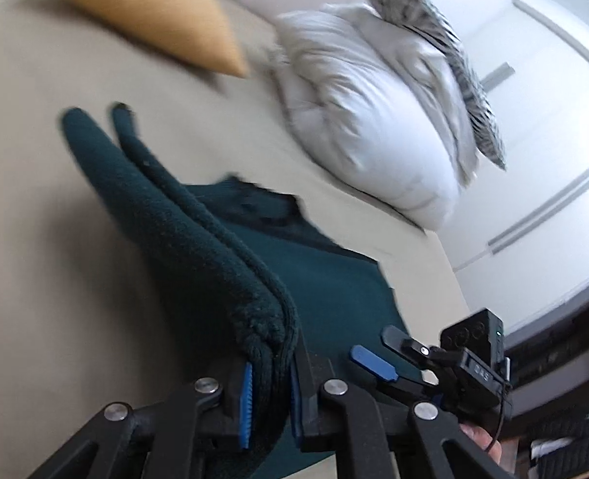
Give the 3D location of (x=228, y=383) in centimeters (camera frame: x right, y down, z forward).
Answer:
(-1.9, 4.2, 7.9)

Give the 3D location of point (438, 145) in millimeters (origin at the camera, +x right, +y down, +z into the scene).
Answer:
(329, -212, 596)

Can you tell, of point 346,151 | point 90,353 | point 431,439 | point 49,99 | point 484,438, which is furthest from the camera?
point 346,151

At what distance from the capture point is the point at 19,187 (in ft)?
0.461

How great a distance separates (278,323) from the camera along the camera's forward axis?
99mm

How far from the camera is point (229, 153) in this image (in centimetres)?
36.1

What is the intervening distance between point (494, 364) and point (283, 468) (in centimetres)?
23.8

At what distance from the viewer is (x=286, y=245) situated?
0.331 metres

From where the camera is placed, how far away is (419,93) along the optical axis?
53.3cm

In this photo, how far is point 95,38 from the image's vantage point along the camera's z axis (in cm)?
27.9

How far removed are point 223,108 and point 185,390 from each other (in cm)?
43.2

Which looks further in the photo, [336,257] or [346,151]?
[346,151]

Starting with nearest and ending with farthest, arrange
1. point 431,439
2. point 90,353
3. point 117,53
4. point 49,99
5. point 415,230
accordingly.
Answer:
point 431,439 → point 90,353 → point 49,99 → point 117,53 → point 415,230

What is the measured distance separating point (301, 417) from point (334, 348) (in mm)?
242

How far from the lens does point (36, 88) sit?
0.179 m

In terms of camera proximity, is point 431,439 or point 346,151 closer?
point 431,439

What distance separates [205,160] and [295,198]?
0.402ft

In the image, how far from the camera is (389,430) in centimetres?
6.4

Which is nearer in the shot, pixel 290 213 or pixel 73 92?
pixel 73 92

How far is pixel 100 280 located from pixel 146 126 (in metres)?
0.186

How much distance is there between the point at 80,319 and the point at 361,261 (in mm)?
380

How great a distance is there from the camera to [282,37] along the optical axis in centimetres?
61.1

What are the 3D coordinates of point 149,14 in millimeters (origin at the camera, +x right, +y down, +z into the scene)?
(-199, -329, 301)
